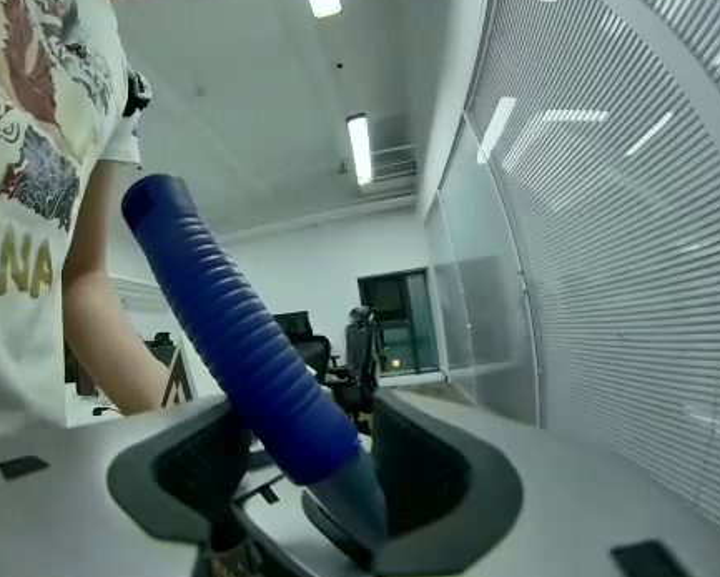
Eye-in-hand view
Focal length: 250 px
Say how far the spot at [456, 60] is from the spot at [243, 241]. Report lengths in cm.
417cm

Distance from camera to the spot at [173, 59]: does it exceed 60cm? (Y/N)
Y

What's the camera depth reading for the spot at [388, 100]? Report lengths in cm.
272cm

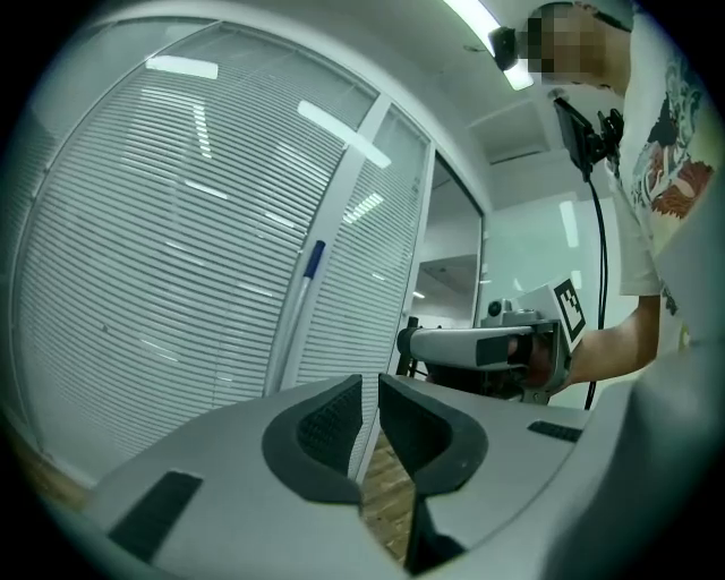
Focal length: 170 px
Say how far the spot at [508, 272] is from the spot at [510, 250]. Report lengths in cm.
20cm

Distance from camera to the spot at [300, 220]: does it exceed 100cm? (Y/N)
N

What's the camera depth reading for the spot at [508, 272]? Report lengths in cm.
117cm

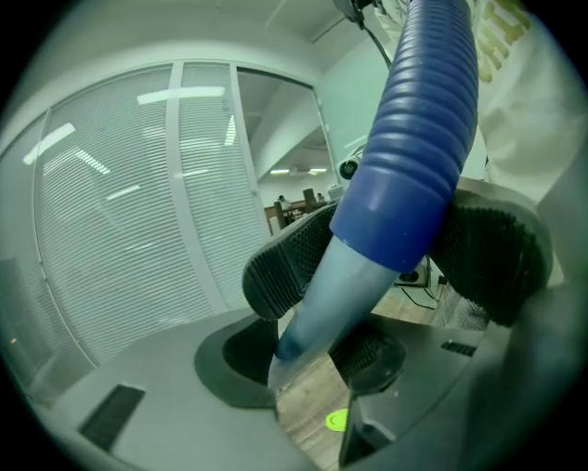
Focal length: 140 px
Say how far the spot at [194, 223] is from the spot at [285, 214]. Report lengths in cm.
346cm

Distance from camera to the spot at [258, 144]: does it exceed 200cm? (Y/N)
Y

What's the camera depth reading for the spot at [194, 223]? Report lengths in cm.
73cm

